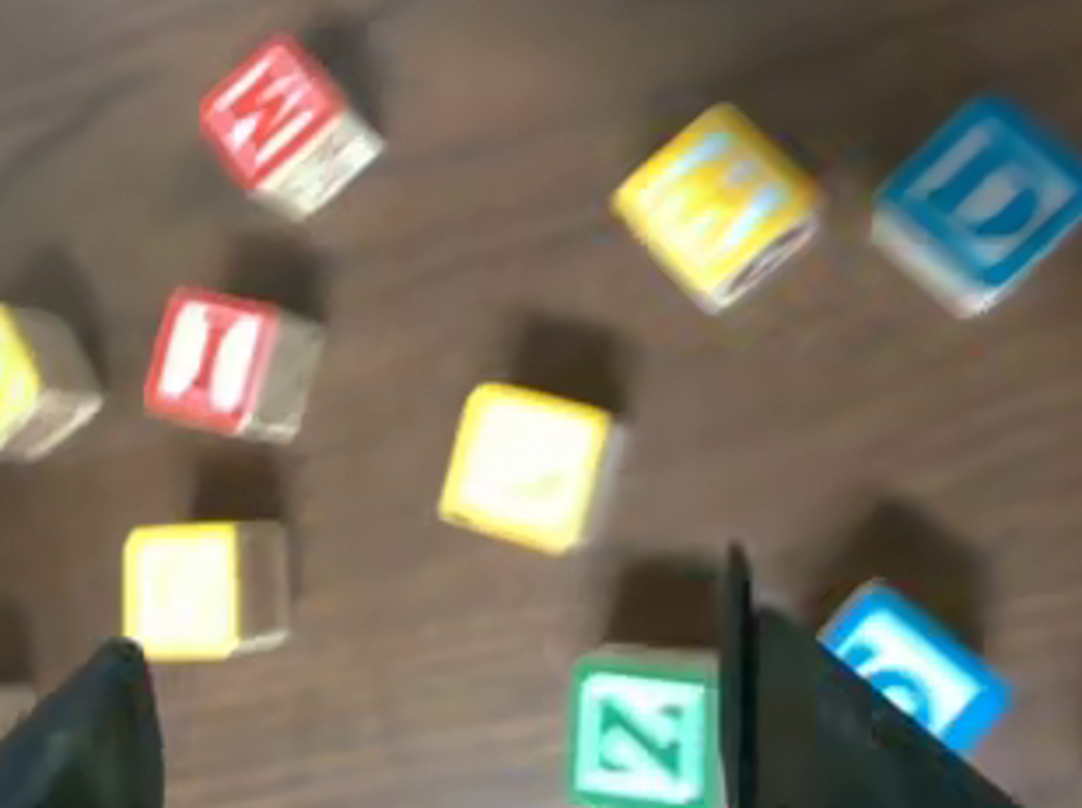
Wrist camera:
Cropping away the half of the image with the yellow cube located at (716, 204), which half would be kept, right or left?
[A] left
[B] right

[A] left

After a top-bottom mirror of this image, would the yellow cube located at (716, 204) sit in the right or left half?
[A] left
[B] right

[B] right

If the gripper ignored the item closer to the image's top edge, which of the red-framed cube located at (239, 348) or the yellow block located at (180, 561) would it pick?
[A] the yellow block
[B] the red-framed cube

[A] the yellow block

